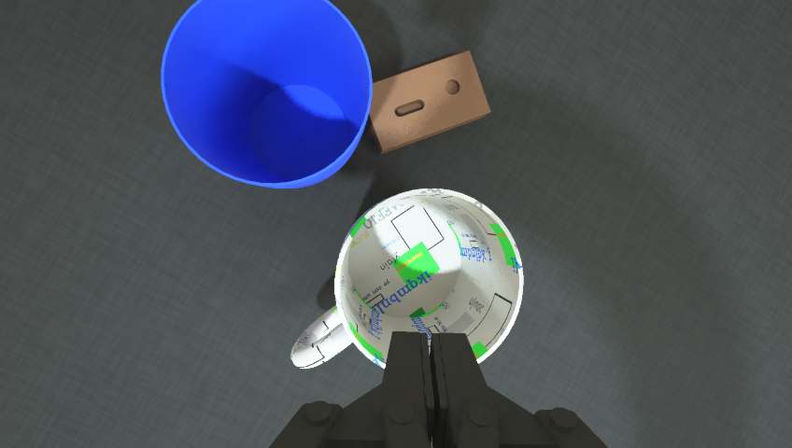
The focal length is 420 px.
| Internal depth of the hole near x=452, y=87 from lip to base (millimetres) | 4 |
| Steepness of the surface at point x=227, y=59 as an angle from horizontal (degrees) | 86 |
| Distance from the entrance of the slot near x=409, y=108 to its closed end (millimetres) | 9 |
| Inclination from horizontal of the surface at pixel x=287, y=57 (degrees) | 84 |
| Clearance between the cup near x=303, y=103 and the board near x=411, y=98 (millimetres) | 10 |
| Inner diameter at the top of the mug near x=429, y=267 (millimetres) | 79 |
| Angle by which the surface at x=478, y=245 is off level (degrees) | 86 |
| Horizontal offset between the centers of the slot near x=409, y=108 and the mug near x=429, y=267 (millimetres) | 90 |
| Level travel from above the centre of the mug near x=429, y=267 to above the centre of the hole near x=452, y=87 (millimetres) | 106 |
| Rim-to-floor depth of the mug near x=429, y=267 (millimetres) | 78 |
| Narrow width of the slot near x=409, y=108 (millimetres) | 6 |
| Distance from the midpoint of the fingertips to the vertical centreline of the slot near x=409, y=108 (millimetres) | 97 |
